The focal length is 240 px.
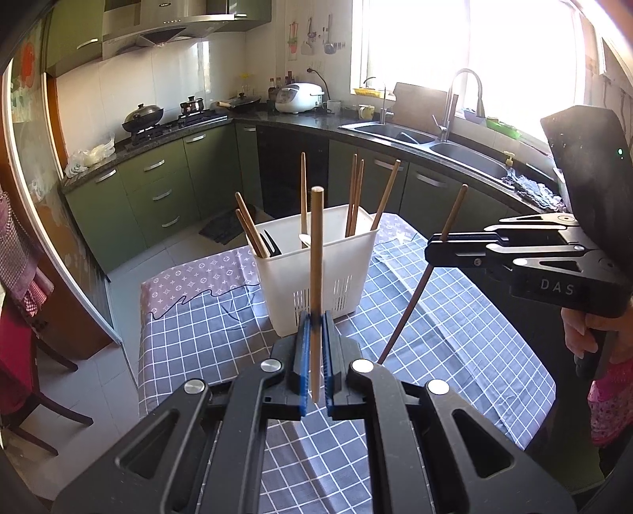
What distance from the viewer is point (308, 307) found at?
0.310 meters

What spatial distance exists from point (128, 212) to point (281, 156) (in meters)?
1.068

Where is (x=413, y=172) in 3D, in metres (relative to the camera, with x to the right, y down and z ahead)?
(0.368, -0.322, 0.813)

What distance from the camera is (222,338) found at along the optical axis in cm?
33.4

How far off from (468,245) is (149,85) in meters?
2.211

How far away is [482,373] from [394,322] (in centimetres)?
17.1

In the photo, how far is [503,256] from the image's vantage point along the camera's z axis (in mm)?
109

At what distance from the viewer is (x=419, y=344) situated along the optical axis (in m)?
0.324

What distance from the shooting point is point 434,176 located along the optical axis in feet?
2.480

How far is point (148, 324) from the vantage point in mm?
339

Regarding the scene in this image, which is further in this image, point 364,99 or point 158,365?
point 364,99

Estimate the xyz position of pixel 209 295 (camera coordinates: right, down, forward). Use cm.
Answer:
(-18.3, 6.4, 39.3)

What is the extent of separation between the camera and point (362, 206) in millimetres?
1094

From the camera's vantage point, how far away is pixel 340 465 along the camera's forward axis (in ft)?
0.668

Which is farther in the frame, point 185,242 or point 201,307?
point 185,242

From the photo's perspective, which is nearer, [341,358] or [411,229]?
[341,358]

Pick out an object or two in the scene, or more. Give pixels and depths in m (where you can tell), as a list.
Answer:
- steel sink (400, 132): 1.079 m
- chopstick (316, 253)
- sunlit window (467, 47)

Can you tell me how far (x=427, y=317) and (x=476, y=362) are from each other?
11.4 cm
